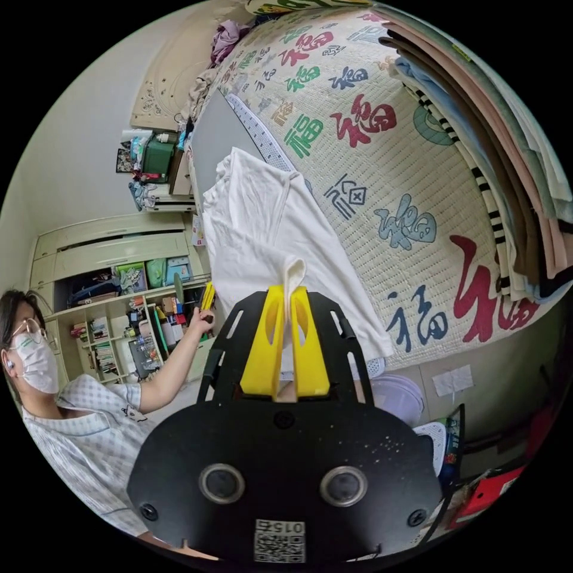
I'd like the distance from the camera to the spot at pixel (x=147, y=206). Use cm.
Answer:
Roughly 124.9 centimetres from the viewpoint.
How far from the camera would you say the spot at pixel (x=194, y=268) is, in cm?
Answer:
The spot at pixel (x=194, y=268) sits about 203.7 centimetres away.
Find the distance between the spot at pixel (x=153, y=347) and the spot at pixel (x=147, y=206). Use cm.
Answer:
~153.3 centimetres
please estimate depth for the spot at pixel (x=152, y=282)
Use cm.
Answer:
167.6 centimetres or so.
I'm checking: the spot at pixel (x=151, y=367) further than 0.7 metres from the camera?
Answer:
yes
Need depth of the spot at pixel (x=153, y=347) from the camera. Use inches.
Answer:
Approximately 59.2 inches.
